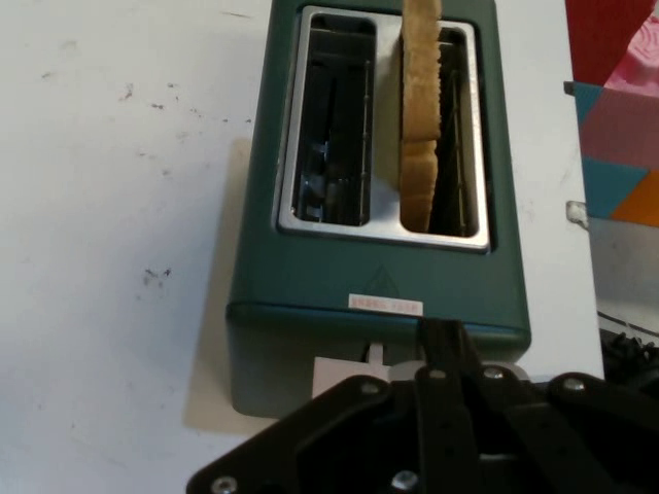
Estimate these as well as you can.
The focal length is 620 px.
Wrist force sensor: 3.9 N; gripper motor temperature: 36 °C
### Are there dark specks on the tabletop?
Yes, there are several small dark specks on it.

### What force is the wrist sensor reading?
The wrist force sensor reads 3.9 N.

### Which sits further from the lens, the surface at 385,300 or the surface at 358,109? Reply in plain English.
Of the surface at 358,109 and the surface at 385,300, the one farther from the camera is the surface at 358,109.

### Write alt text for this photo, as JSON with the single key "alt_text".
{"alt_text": "A dark green two-slot toaster on a white table, with bread in the right slot and a black gripper in front."}

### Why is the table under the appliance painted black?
It isn't black; it's white.

